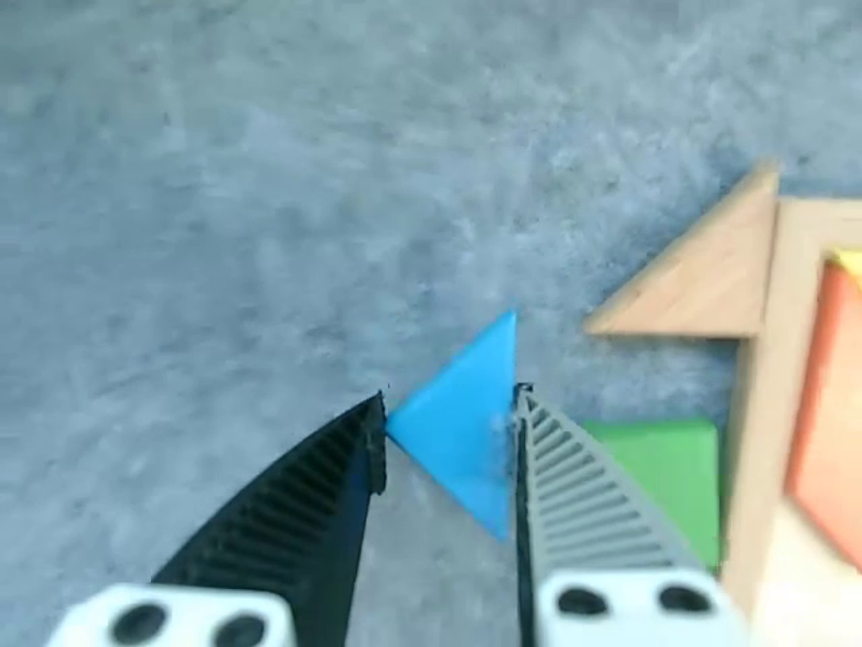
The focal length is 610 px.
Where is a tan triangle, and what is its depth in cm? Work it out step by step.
Pixel: (709, 275)
Endpoints: (673, 241), (756, 334)
Span in pixels = sqrt((756 - 673)^2 + (334 - 241)^2) = 125 px
True span ≈ 2.4 cm
Depth = focal length * true span / span in pixels = 610 * 2.4 / 125 = 11.7 cm
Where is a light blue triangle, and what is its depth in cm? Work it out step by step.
Pixel: (463, 432)
Endpoints: (388, 420), (511, 425)
Span in pixels = sqrt((511 - 388)^2 + (425 - 420)^2) = 123 px
True span ≈ 2.5 cm
Depth = focal length * true span / span in pixels = 610 * 2.5 / 123 = 12.4 cm
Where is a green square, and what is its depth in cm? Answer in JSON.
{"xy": [661, 473], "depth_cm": 13.0}
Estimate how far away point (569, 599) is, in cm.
7.4
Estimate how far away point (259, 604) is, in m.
0.073
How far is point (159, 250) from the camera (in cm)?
13.4
